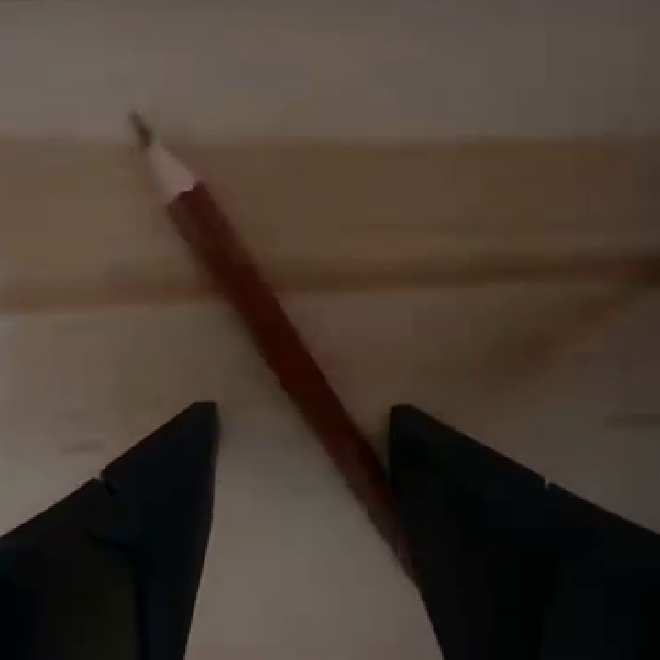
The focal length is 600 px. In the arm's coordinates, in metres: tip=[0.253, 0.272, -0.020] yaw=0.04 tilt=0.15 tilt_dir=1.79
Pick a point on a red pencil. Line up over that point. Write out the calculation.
Red pencil: at (252, 314)
Spot straight below the gripper: (309, 439)
Error right in the image ≈ -0.010 m
Error up in the image ≈ 0.024 m
Image right, in the arm's axes = (cos(yaw), sin(yaw)) = (cos(0.04), sin(0.04)) = (0.999, 0.040)
Image up, in the arm's axes = (-sin(yaw), cos(yaw)) = (-0.040, 0.999)
Move = error right * image right + error up * image up = -0.010 * (0.999, 0.040) + 0.024 * (-0.040, 0.999) = (-0.011, 0.024) m
New position = tip + move = (0.253, 0.272) + (-0.011, 0.024) = (0.242, 0.296) m
Length of the move = sqrt((-0.011)^2 + 0.024^2) = 0.026 m
Already lined up (within 0.02 m)? 0.026 >= 0.02, so no
